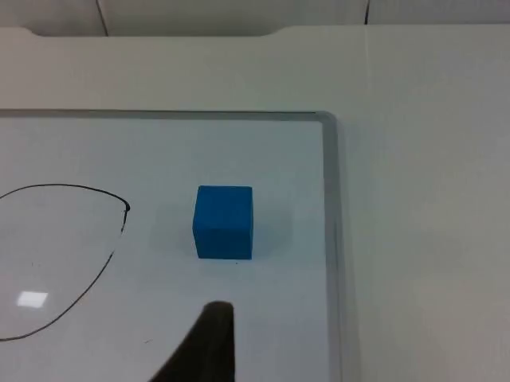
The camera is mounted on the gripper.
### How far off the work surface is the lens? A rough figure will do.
It's 379 mm up.

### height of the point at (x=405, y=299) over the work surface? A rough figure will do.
It's 0 mm up.

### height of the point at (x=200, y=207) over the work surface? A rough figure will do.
It's 55 mm up.

